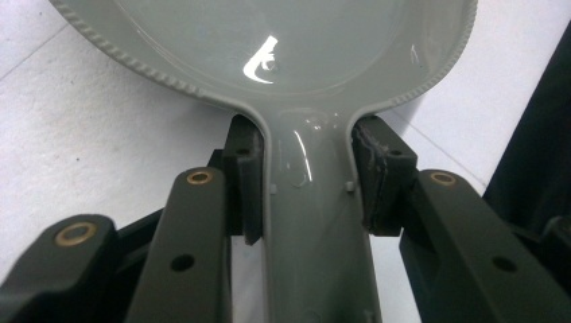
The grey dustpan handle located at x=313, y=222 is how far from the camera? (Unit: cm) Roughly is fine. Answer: 8 cm
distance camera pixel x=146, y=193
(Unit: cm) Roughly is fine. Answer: 12 cm
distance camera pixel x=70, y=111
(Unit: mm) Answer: 116 mm
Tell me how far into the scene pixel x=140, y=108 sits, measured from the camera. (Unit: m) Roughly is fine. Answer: 0.12 m
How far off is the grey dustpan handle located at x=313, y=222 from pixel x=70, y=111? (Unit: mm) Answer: 107 mm
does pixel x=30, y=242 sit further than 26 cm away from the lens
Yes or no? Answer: no
